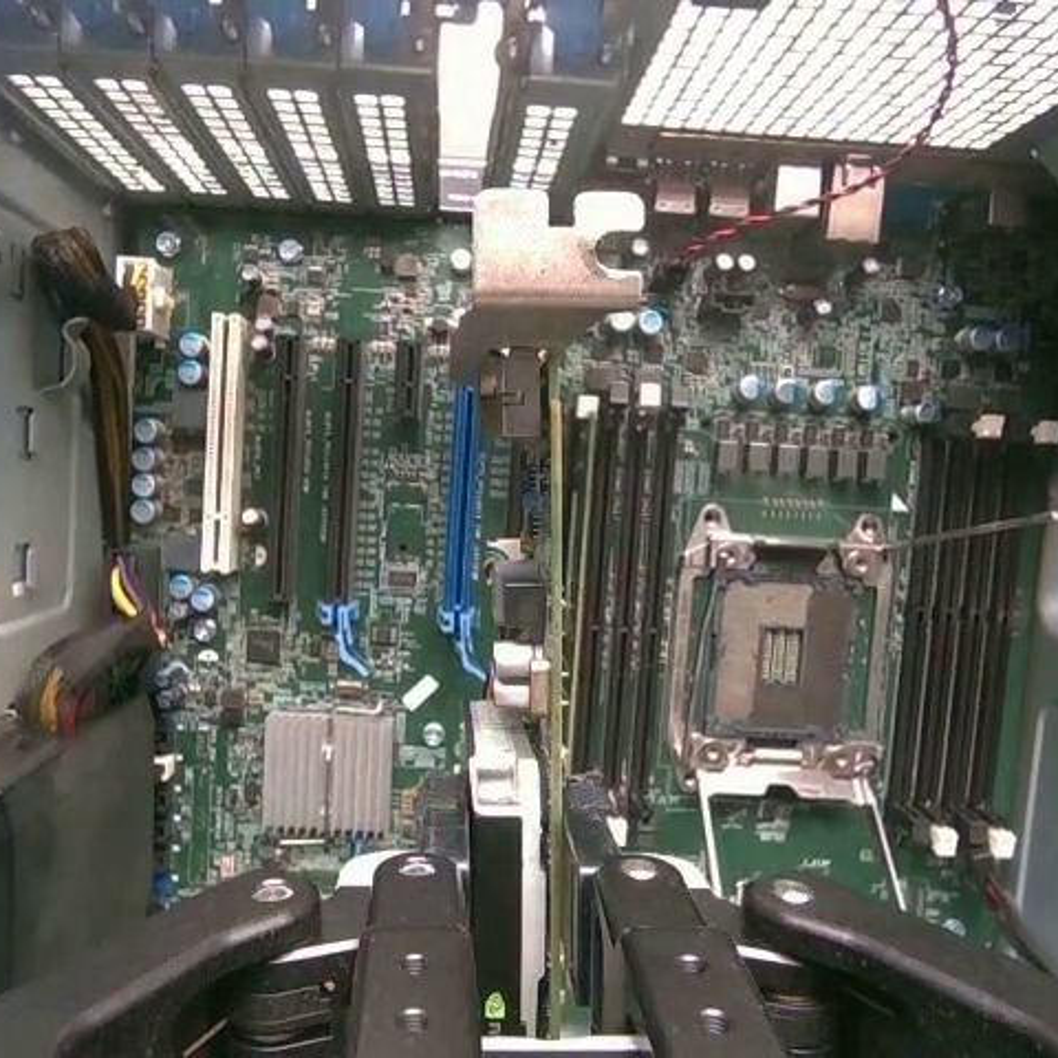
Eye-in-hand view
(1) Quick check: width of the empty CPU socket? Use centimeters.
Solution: 5.0 cm
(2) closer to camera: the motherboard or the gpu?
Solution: The gpu
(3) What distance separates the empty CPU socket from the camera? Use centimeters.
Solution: 30.6 cm
